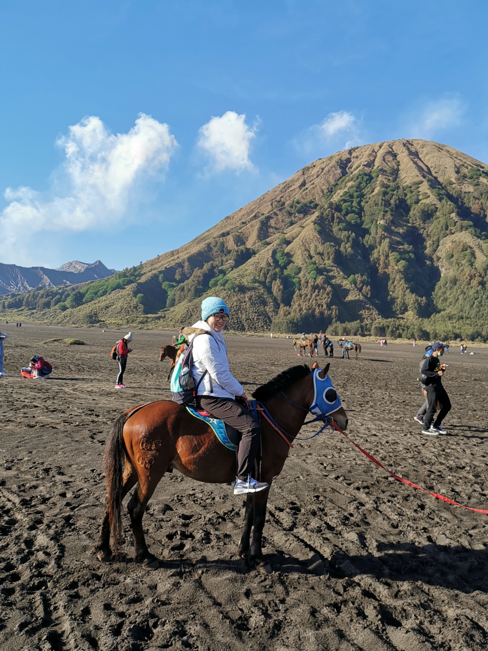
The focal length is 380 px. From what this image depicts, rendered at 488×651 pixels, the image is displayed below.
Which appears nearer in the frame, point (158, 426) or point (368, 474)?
point (158, 426)

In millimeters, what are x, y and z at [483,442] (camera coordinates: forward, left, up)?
(9344, -5912, -2870)

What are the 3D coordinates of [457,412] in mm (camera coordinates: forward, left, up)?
(12727, -7166, -2928)

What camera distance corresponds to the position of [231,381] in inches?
163

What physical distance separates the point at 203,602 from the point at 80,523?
84.8 inches

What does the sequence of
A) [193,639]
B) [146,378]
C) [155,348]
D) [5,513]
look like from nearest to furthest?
[193,639]
[5,513]
[146,378]
[155,348]

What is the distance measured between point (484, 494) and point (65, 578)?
6.36m

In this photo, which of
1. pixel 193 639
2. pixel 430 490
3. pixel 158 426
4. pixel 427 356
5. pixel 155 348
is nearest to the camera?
pixel 193 639

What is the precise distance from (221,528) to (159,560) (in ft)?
3.31

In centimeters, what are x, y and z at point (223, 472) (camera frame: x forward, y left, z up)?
(429, 23, -166)

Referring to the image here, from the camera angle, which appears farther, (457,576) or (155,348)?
(155,348)

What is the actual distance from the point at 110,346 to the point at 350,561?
1441 inches

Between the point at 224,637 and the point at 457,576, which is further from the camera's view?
the point at 457,576

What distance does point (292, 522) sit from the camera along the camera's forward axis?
5.16 meters

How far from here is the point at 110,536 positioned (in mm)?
4215

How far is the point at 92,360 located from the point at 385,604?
23.6m

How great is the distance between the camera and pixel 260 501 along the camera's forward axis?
14.2 feet

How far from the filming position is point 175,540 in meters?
4.63

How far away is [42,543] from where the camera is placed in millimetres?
4355

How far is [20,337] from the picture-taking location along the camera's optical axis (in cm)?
4469

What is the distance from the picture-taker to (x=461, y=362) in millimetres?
36281

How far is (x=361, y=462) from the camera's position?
7789mm

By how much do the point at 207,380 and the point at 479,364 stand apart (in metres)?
37.5
